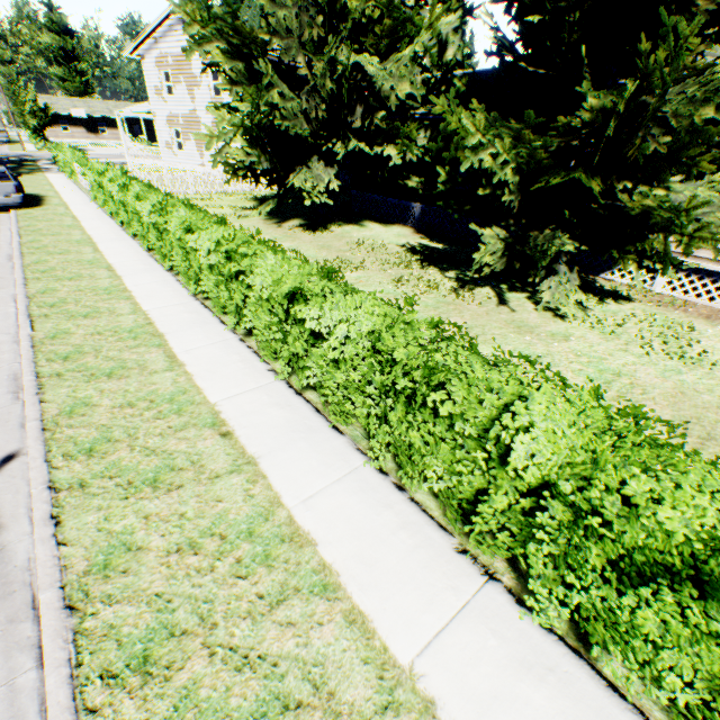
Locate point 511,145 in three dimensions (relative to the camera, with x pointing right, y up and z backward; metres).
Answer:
(3.28, 4.64, -7.79)

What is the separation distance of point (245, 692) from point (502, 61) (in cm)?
1219

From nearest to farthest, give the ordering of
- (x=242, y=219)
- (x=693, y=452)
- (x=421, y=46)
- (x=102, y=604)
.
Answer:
(x=693, y=452) → (x=102, y=604) → (x=421, y=46) → (x=242, y=219)

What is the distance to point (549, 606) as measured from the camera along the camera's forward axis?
10.5ft

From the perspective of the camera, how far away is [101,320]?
741 cm

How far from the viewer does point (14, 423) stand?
4.94m

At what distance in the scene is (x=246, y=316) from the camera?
21.9 ft

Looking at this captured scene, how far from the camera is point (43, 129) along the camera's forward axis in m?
45.2

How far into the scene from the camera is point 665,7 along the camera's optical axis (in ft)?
21.6

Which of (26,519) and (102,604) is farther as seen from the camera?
(26,519)

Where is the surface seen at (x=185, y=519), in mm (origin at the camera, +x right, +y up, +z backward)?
(-1812, -1649, -3729)

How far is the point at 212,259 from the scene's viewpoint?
23.2ft

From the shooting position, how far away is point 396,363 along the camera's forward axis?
12.1 ft

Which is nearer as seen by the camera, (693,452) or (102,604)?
(693,452)

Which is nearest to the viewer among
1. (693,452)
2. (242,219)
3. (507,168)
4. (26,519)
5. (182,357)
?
(693,452)

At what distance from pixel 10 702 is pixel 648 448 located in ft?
17.2

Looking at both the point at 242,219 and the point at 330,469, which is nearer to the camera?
the point at 330,469

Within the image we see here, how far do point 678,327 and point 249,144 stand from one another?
13681 mm

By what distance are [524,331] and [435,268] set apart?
464 centimetres

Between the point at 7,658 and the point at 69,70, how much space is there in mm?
91248

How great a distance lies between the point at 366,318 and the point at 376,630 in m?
2.98

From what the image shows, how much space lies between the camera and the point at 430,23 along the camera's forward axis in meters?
11.0

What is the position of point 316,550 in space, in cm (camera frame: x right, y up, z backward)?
(-42, -186, -352)
